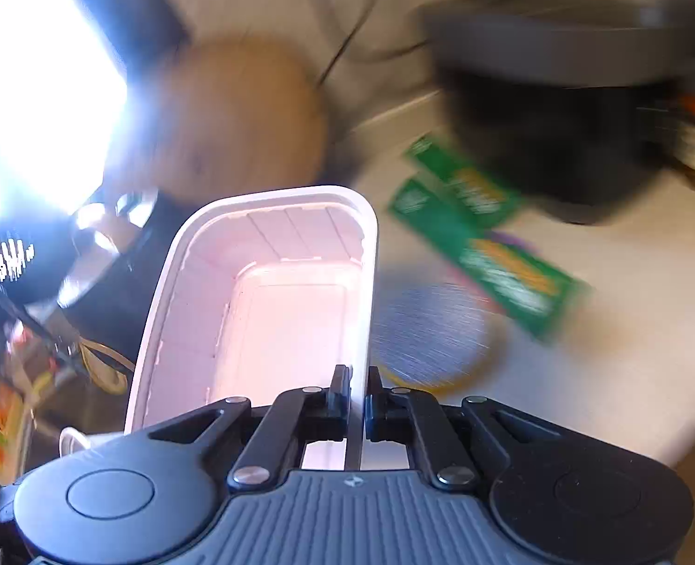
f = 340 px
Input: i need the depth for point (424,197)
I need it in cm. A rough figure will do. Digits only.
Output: 35
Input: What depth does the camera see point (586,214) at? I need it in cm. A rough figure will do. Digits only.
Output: 33
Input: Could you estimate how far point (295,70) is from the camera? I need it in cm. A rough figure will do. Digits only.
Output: 40
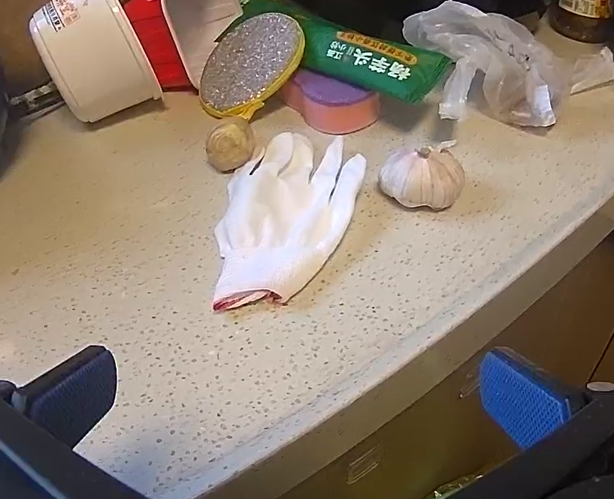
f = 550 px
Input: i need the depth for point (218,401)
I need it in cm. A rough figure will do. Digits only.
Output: 28
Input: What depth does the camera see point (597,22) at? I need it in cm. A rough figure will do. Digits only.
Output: 57
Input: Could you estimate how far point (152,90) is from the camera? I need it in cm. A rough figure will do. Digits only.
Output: 47
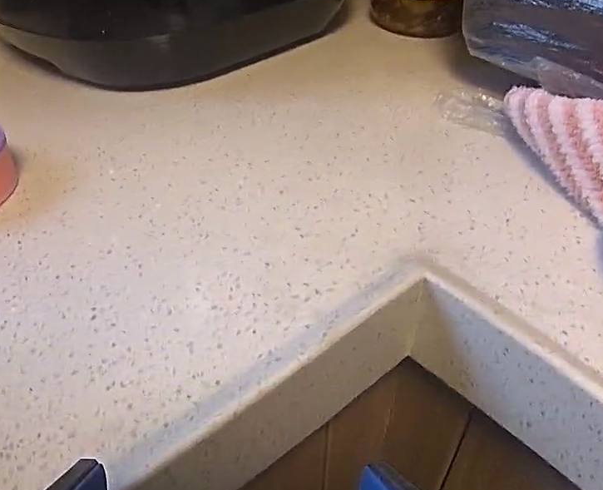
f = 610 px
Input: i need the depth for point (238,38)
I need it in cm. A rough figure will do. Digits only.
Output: 41
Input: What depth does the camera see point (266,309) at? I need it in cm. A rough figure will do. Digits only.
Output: 25
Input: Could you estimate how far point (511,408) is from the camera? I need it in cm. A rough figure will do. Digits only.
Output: 25
